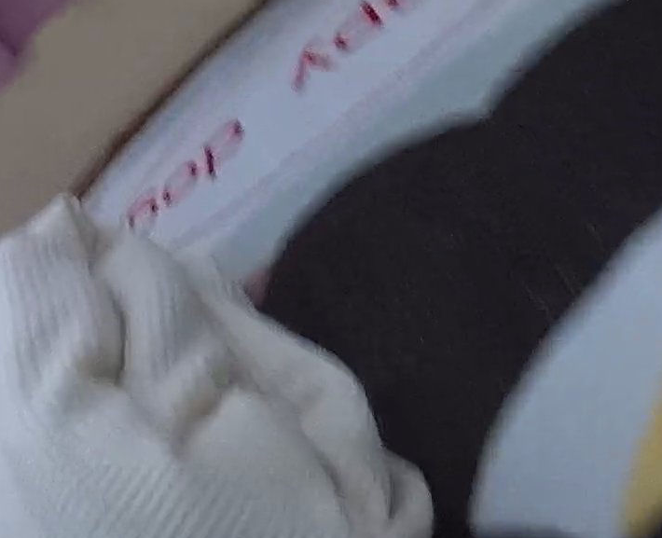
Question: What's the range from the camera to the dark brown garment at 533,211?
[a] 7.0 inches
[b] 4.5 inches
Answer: a

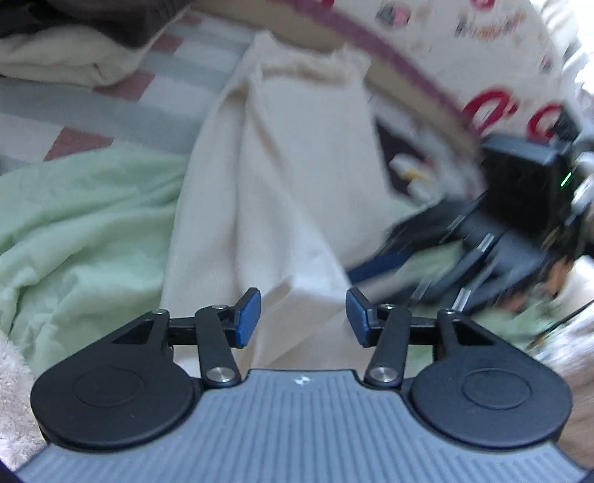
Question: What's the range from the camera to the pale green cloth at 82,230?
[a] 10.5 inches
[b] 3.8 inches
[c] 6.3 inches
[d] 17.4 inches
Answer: c

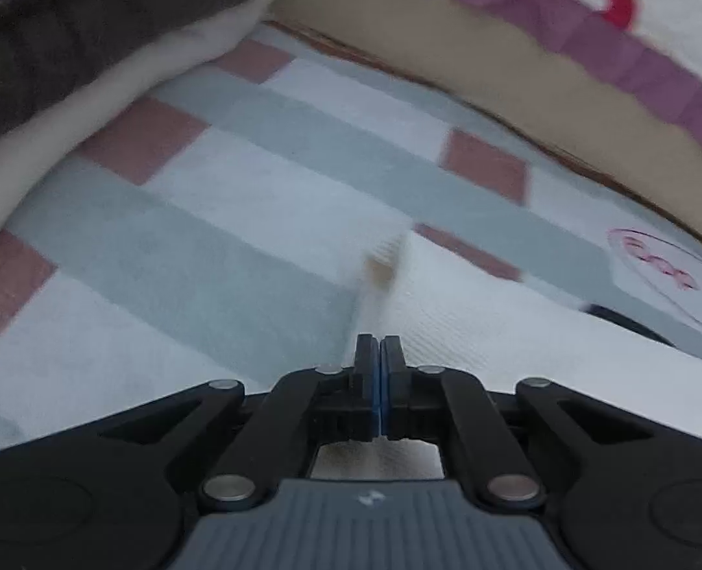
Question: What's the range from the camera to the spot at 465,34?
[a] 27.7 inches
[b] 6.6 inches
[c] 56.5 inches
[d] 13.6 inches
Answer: d

